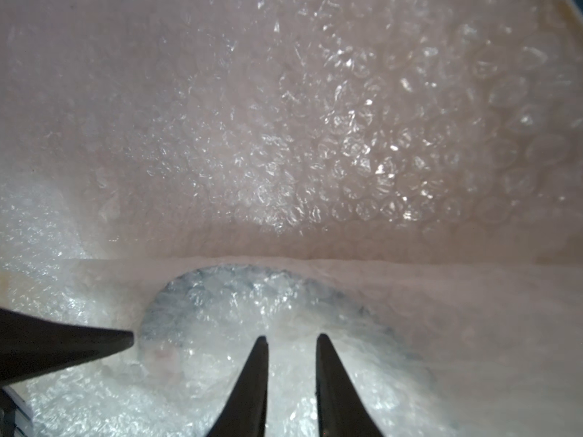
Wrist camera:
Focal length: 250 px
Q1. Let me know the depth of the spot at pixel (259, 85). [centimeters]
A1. 12.4 centimeters.

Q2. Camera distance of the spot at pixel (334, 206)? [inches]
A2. 4.7 inches.

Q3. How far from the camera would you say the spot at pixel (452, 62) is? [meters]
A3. 0.101 meters.

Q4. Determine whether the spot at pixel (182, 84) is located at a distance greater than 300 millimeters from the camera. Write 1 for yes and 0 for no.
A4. 0

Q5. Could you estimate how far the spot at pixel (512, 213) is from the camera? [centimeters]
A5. 10.3 centimeters.

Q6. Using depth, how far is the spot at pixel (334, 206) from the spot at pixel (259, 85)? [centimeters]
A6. 6.9 centimeters.

